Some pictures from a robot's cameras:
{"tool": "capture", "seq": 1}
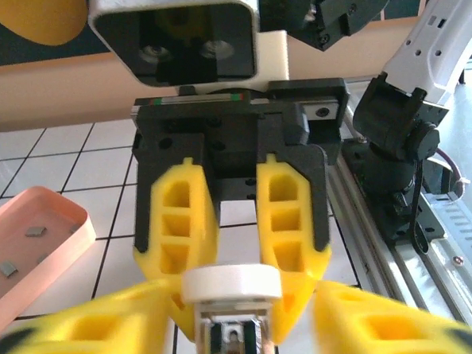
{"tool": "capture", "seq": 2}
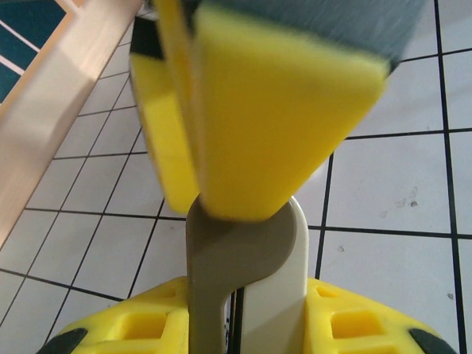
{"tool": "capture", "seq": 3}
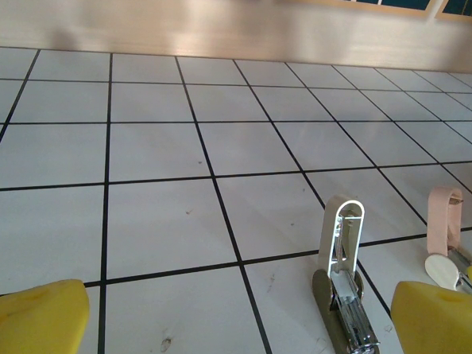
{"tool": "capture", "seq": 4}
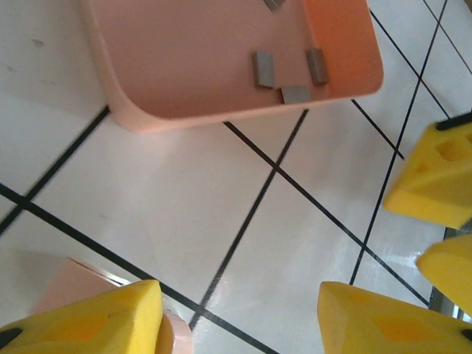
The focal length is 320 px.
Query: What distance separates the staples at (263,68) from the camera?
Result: It's roughly 208 mm from the lens.
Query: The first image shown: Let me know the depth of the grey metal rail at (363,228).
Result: 392 mm, roughly.
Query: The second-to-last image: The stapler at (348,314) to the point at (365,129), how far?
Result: Just about 300 mm.
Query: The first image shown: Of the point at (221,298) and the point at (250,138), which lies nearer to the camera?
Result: The point at (221,298) is nearer the lens.
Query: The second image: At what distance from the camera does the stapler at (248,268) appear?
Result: That's 71 mm.
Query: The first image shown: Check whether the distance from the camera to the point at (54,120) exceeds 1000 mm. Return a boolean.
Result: false
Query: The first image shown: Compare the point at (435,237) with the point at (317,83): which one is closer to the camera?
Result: The point at (317,83) is the nearer one.
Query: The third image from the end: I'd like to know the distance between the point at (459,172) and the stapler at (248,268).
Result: Just about 265 mm.
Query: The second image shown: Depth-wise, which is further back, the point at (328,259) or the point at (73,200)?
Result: The point at (73,200) is more distant.
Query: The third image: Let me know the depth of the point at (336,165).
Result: Maybe 363 mm.
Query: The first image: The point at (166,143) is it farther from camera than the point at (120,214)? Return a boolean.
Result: false
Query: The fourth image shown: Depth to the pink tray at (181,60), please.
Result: 183 mm or so.
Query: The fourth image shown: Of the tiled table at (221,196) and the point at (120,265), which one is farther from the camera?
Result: The tiled table at (221,196) is further.
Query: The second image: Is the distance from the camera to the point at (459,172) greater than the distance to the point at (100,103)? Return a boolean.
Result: false
